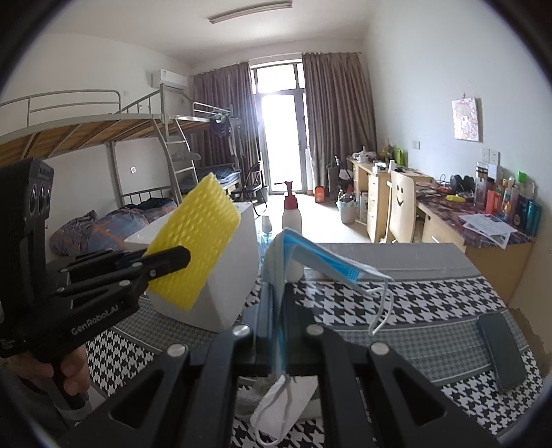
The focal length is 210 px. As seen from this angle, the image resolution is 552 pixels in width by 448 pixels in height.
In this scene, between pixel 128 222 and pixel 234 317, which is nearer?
pixel 234 317

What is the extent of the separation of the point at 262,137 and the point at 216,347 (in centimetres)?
382.5

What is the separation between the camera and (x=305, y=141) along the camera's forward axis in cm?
345.1

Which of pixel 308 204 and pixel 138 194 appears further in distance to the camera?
pixel 308 204

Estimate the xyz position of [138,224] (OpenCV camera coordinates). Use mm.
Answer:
(-952, -75, 1237)

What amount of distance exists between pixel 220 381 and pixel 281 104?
3964mm

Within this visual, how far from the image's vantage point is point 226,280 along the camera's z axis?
0.26 m

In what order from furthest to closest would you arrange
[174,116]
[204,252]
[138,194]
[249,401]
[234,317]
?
[138,194]
[174,116]
[234,317]
[249,401]
[204,252]

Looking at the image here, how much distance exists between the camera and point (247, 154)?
11.436 feet

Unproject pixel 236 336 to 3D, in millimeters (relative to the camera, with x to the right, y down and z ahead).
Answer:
(-16, 40, 77)

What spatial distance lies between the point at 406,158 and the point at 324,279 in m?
2.26

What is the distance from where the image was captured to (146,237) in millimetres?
281

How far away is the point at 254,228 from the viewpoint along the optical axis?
34.3cm

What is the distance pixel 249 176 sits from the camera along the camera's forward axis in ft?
10.04

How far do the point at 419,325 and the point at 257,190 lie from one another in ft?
9.46

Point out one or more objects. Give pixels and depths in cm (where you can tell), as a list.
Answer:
- black-and-white checked cloth [431, 303]: 28.6 cm
- long wooden desk [483, 238]
- dark flat phone [500, 352]
- light blue face mask [311, 255]

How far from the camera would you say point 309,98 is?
2959 mm

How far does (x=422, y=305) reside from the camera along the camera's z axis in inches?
11.35
